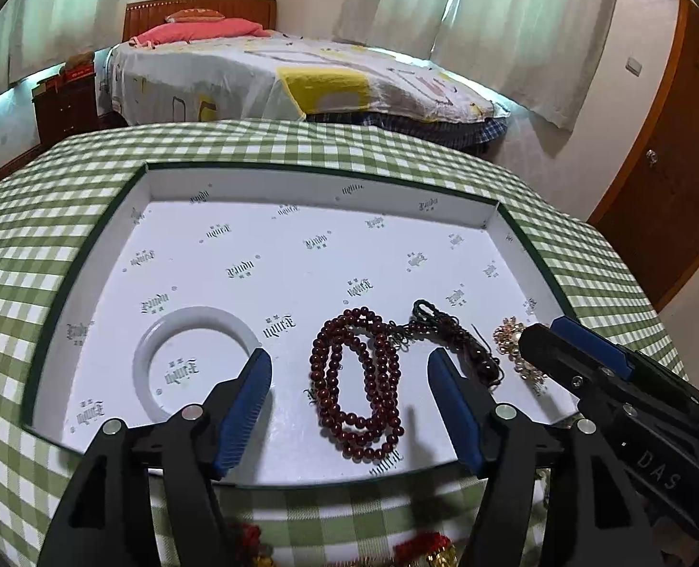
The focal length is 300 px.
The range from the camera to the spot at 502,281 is 0.231 m.
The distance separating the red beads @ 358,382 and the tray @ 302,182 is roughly 0.158 m.
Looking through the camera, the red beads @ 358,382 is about 0.146 m away.
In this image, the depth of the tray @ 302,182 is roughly 0.223 m.
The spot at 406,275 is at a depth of 0.207 m.
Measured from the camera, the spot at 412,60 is 1.381 m away.
